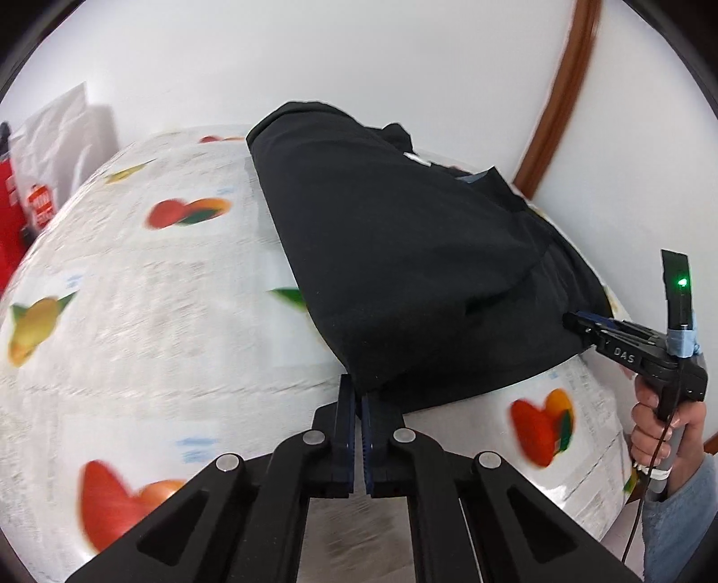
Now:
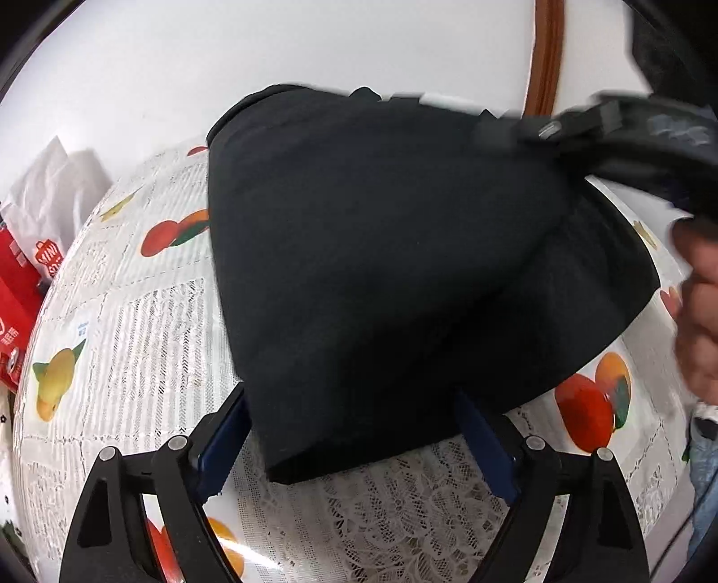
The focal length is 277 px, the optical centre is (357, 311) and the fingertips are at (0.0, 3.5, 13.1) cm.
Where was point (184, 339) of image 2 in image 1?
[185, 312]
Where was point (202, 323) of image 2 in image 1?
[206, 301]
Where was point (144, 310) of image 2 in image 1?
[144, 277]
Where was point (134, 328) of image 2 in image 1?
[131, 292]
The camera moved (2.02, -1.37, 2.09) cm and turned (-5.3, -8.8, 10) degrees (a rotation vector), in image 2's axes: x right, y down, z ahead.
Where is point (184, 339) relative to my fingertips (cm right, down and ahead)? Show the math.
Same point in image 1: (185, 312)
Lens distortion: noticeable, but triangulation still works here
Corrected for the turn = (185, 312) rotated by (5.3, 8.8, -10) degrees = (240, 311)
Parallax in x = 240 - 184 = 56 px
Pixels from centre = 240 - 357 = -117 px
Depth = (focal length * move right - pixels from centre * move ahead) / parallax = (277 * 2.02 - (-117) * 2.09) / 56 = (559.54 - (-244.53)) / 56 = 804.07 / 56 = 14.4 cm
Right of the camera ~ -10.5 cm
Down from the camera ~ 1.7 cm
Offset = (right, down, depth) - fingertips = (-10.5, 1.7, 14.4) - (0.0, 3.5, 13.1) = (-10.5, -1.8, 1.3) cm
If I closed now, would that point be between the fingertips? no
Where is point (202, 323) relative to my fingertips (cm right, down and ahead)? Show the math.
Same point in image 1: (206, 301)
Lens distortion: noticeable, but triangulation still works here
Corrected for the turn = (206, 301) rotated by (5.3, 8.8, -10) degrees = (255, 298)
Parallax in x = 255 - 202 = 53 px
Pixels from centre = 255 - 357 = -102 px
Depth = (focal length * move right - pixels from centre * move ahead) / parallax = (277 * 2.02 - (-102) * 2.09) / 53 = (559.54 - (-213.18)) / 53 = 772.72 / 53 = 14.6 cm
Right of the camera ~ -9.2 cm
Down from the camera ~ 0.7 cm
Offset = (right, down, depth) - fingertips = (-9.2, 0.7, 14.6) - (0.0, 3.5, 13.1) = (-9.2, -2.8, 1.5) cm
If I closed now, would that point be between the fingertips? no
